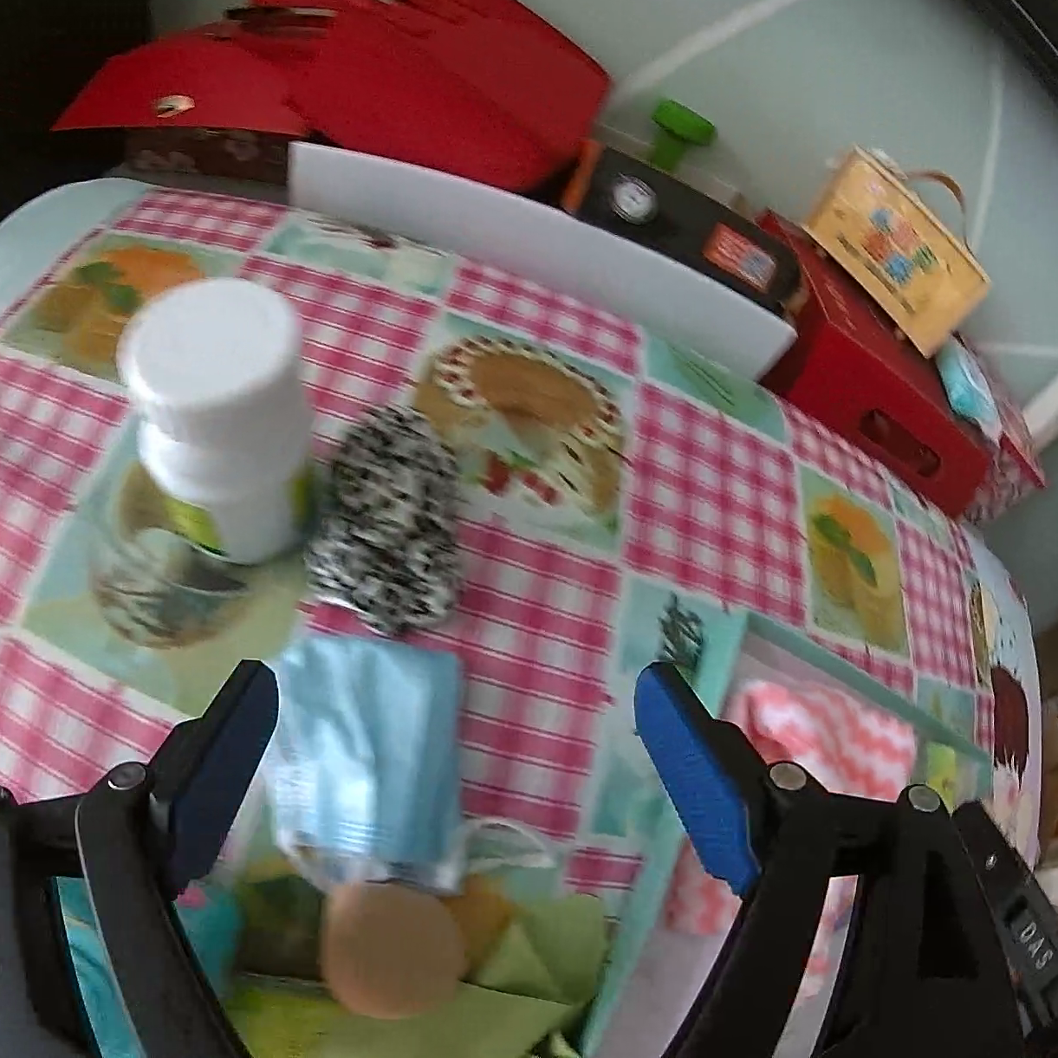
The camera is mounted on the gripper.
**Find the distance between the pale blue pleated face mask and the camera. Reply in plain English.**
15.9 cm from the camera.

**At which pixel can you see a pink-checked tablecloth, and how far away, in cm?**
542,626, 21.8 cm

